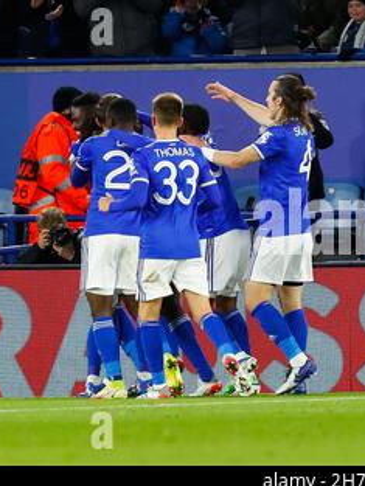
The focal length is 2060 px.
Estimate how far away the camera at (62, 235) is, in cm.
1682.8
